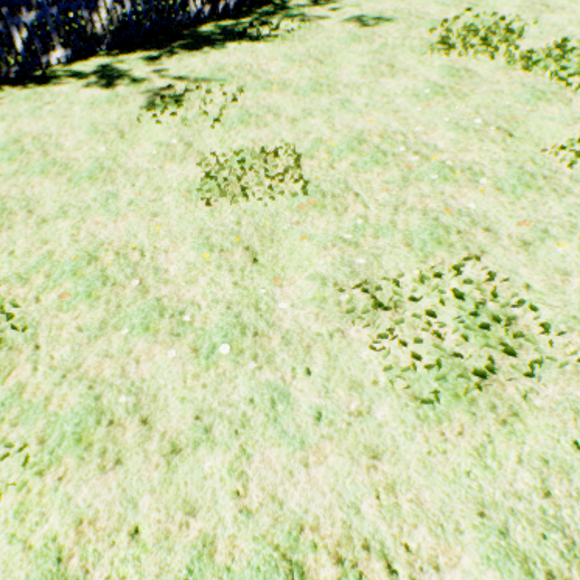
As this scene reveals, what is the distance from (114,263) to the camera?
5.50 m

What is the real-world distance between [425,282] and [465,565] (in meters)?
2.58

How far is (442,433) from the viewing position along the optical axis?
150 inches

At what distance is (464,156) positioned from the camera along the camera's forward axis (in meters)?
6.68

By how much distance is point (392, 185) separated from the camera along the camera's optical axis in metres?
6.29

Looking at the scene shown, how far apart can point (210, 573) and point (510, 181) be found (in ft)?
17.5

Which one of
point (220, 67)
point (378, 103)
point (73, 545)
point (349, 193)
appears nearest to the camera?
point (73, 545)

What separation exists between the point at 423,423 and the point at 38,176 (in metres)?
6.38

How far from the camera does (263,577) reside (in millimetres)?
3103

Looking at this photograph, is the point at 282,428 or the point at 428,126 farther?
the point at 428,126

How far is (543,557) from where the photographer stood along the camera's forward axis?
125 inches

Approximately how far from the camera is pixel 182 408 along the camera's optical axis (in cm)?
405

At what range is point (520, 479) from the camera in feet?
11.6

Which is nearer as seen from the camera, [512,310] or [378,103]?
[512,310]

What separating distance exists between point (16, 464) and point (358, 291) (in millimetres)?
3383

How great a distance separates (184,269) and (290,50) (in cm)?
665

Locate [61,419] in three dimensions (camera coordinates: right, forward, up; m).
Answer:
(-1.95, 4.01, -1.10)

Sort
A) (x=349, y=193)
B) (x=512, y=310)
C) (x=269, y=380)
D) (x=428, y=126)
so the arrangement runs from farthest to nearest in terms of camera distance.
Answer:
(x=428, y=126)
(x=349, y=193)
(x=512, y=310)
(x=269, y=380)

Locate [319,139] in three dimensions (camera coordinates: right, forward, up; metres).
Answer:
(0.39, 7.31, 2.16)

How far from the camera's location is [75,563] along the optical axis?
10.4ft

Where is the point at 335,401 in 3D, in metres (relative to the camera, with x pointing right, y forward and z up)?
(0.35, 4.04, -0.91)

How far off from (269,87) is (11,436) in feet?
23.3

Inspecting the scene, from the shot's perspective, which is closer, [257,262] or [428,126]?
[257,262]
